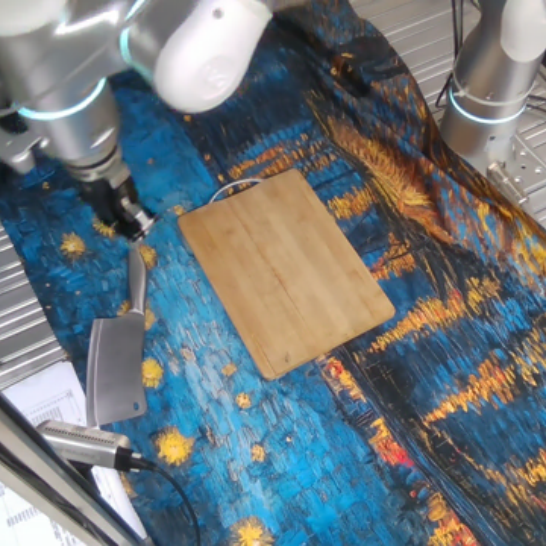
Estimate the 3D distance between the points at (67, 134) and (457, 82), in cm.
61.3
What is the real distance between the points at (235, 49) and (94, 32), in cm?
13.6
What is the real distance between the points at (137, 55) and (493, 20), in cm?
51.8
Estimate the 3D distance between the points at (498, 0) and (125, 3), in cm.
50.4
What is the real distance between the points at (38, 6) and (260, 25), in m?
0.199
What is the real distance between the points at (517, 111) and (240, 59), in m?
0.581
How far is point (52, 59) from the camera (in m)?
0.670
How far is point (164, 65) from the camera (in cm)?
64.6
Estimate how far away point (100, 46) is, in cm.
68.0
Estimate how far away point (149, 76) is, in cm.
67.0
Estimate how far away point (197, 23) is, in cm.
63.6
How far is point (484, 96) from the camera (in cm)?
106.5
